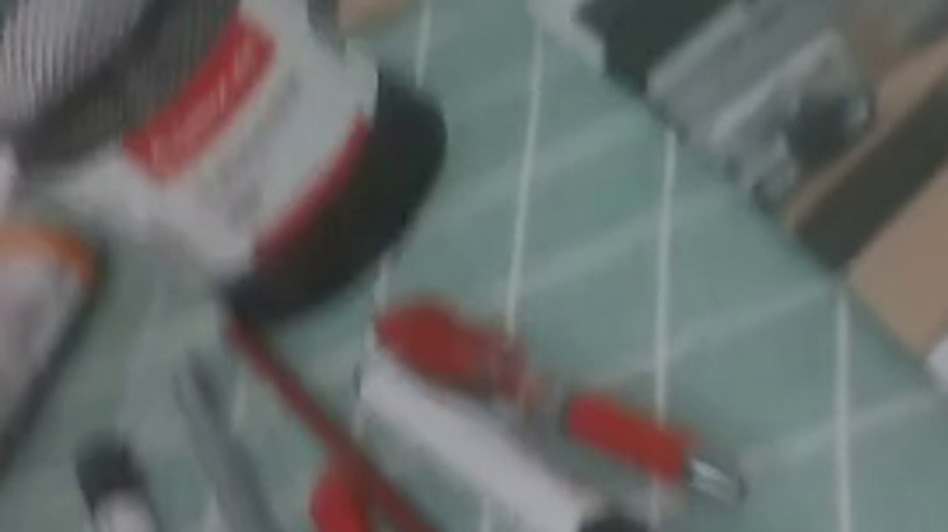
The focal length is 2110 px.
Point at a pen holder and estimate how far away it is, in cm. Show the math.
Location: (159, 78)
Edges: (97, 219), (299, 1)
Size in pixels = sqrt((299 - 97)^2 + (219 - 1)^2) = 297 px
Actual size ≈ 7.7 cm
Depth = focal length * actual size / size in pixels = 2110 * 7.7 / 297 = 54.7 cm
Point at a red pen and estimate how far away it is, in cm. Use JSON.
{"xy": [453, 351], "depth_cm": 50.8}
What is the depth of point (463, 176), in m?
0.575
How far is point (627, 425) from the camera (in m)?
0.459
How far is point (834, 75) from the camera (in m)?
0.485
